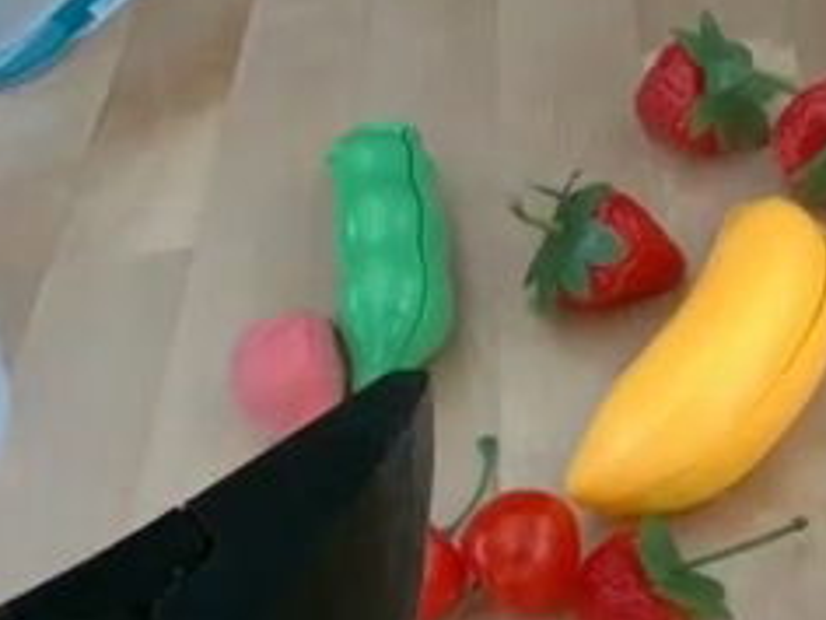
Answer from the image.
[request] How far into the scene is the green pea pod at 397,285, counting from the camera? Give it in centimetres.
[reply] 28 cm.
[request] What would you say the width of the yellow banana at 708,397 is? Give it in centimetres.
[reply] 3 cm.
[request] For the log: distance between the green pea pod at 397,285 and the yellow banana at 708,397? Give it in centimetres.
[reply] 9 cm.
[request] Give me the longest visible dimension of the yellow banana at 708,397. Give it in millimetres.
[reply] 81 mm.
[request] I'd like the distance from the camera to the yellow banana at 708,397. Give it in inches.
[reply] 10 in.
